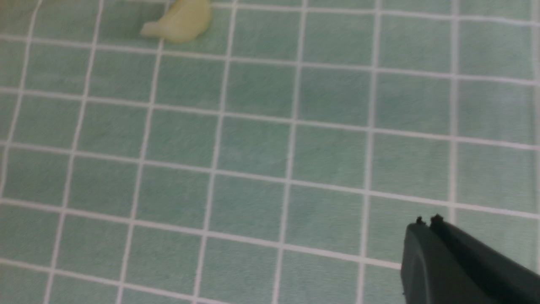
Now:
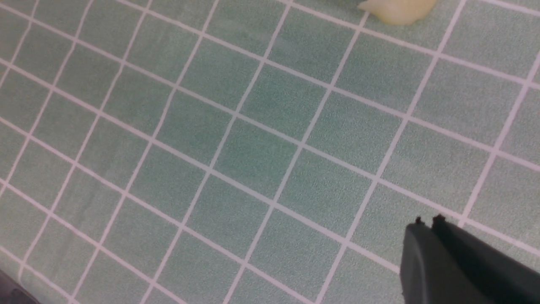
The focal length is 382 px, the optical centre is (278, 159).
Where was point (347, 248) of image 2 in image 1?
[206, 235]
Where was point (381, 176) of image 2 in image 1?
[217, 167]
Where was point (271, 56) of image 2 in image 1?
[90, 93]
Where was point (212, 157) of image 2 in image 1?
[62, 198]
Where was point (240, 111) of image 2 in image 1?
[77, 148]
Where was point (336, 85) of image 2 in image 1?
[155, 102]
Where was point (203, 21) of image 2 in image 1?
[19, 80]
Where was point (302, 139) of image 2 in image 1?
[141, 156]
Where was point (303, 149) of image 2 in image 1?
[144, 165]
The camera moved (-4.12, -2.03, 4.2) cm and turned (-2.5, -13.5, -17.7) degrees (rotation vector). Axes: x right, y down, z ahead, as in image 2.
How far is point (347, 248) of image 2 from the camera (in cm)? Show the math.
Match in image 1: (206, 235)
Lens distortion: small
With the camera's turn undone = (206, 235) rotated by (2.5, 13.5, 17.7) degrees = (279, 205)
Disparity in x = 279 - 347 = -68 px
Pixels from centre = 279 - 278 = 1 px
Depth = (focal length * move right - pixels from centre * move ahead) / disparity = (382 * (-4.12) - 1 * 4.2) / (-68) = (-1573.84 - 4.2) / (-68) = -1578.04 / (-68) = 23.2 cm
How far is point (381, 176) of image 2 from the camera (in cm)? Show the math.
Match in image 1: (217, 167)
Lens distortion: small
With the camera's turn undone = (217, 167) rotated by (2.5, 13.5, 17.7) degrees = (309, 146)
Disparity in x = 309 - 381 = -72 px
Pixels from centre = 309 - 278 = 31 px
Depth = (focal length * move right - pixels from centre * move ahead) / disparity = (382 * (-4.12) - 31 * 4.2) / (-72) = (-1573.84 - 130.2) / (-72) = -1704.04 / (-72) = 23.7 cm
